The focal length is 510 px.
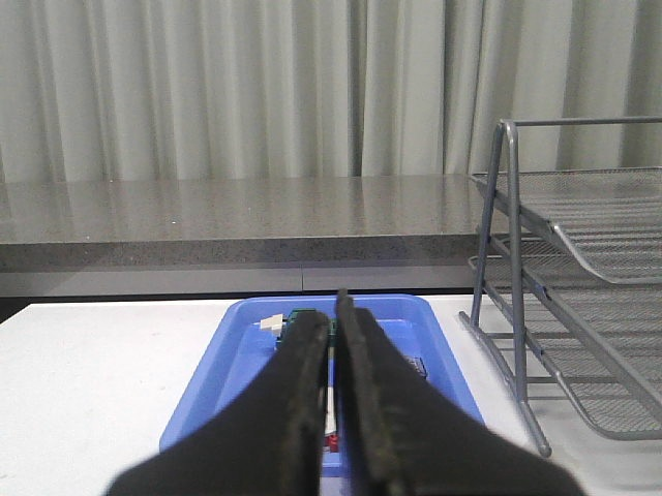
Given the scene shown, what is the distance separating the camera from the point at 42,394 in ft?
1.735

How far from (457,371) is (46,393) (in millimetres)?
421

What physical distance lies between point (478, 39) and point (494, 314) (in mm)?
782

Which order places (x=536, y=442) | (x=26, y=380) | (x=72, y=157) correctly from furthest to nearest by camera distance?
(x=72, y=157) > (x=26, y=380) > (x=536, y=442)

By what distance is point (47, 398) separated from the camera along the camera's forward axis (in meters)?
0.522

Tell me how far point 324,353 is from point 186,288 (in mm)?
707

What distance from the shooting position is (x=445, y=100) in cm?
125.1

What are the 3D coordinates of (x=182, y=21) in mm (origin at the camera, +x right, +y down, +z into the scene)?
(-352, -481, 1206)

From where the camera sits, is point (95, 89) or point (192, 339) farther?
point (95, 89)

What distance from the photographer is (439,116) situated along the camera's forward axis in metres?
1.244

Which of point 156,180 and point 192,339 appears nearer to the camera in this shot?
point 192,339

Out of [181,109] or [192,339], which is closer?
[192,339]

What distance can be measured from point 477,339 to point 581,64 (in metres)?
0.936

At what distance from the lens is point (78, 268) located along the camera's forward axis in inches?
29.68

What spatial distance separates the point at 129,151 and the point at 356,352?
1322 millimetres

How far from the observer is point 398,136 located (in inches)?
50.21

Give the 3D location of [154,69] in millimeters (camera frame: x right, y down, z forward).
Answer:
(-442, -388, 1275)

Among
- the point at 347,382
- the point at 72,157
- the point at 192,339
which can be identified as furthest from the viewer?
the point at 72,157

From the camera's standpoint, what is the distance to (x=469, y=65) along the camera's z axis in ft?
3.946

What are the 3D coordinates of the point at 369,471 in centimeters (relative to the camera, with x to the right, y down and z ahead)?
(0.5, 2.9, 6.1)

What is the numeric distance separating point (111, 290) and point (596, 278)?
2.163ft

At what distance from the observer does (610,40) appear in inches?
47.74

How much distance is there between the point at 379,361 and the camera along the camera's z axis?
89 mm
